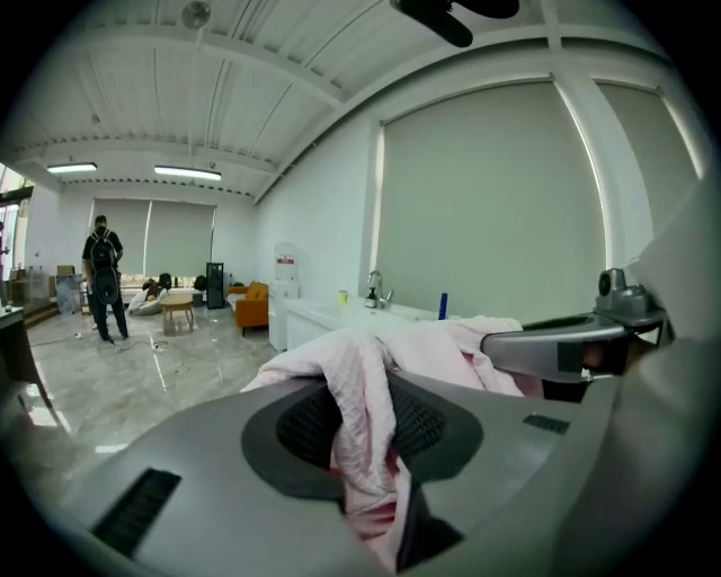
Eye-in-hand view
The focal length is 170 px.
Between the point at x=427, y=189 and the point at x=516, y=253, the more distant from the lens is the point at x=427, y=189.
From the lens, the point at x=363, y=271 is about 1.4 metres away.
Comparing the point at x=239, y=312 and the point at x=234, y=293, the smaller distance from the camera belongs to the point at x=239, y=312.
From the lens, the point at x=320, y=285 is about 1.7 metres away.
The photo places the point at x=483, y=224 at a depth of 0.9 metres.
